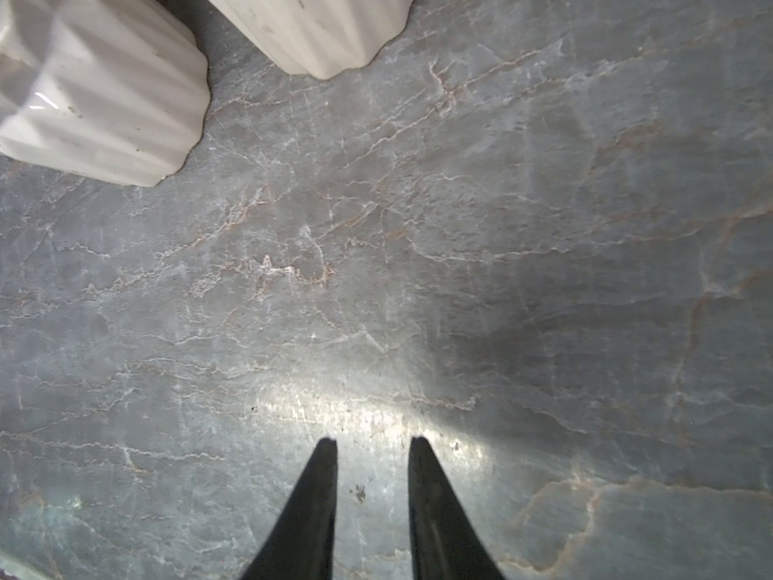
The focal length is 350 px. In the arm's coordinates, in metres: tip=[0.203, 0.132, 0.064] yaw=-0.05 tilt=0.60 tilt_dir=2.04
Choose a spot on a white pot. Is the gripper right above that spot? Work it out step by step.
White pot: pixel (320, 17)
Going straight down, the gripper lands at: (410, 398)
Offset right in the picture ≈ -0.026 m
Offset up in the picture ≈ 0.135 m
Picture right, in the arm's axes = (cos(yaw), sin(yaw)) = (cos(-0.05), sin(-0.05)) = (0.999, -0.050)
Picture up, in the arm's axes = (-sin(yaw), cos(yaw)) = (0.050, 0.999)
Move = offset right * picture right + offset up * picture up = -0.026 * (0.999, -0.050) + 0.135 * (0.050, 0.999) = (-0.019, 0.136) m
Target = tip + move = (0.203, 0.132) + (-0.019, 0.136) = (0.184, 0.268) m
Length of the move = sqrt((-0.019)^2 + 0.136^2) = 0.137 m
Lined up (within 0.02 m)? 0.137 >= 0.02, so no
